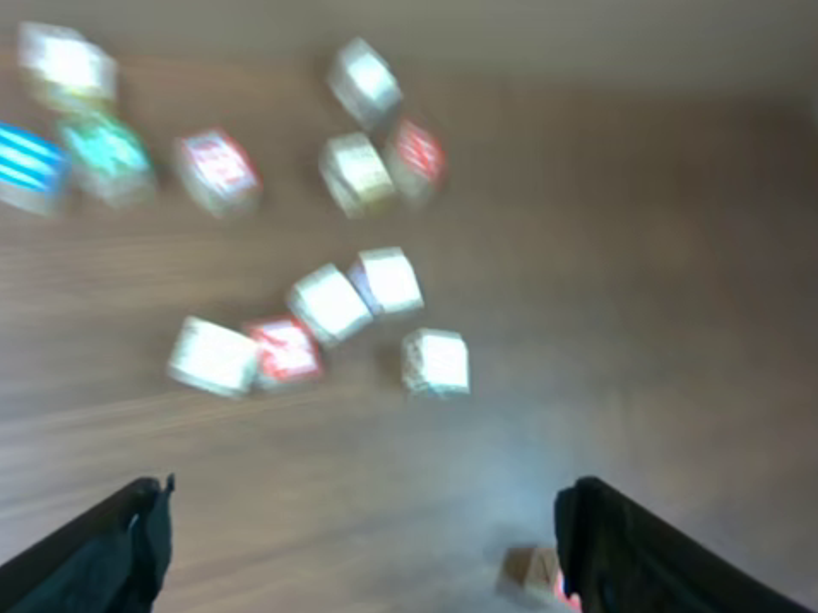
**Question:** How far ahead, along the approach direction, is the red-faced cube seen at (291, 365) from the gripper fingers? Spell it out.
**Answer:** one hundred ninety-eight millimetres

**Question:** What lateral offset do the fingertips have to make up to be aligned with the pale picture cube seen at (214, 357)? Spell it out.
**Answer:** left eighty-six millimetres

**Question:** aligned with the red-faced cube seen at (291, 365) within 48 millimetres? (Y/N)
**Answer:** N

**Question:** How far in front of the end effector tip, along its axis, is the pale picture cube seen at (214, 357)? Spell it out.
**Answer:** one hundred eighty-five millimetres

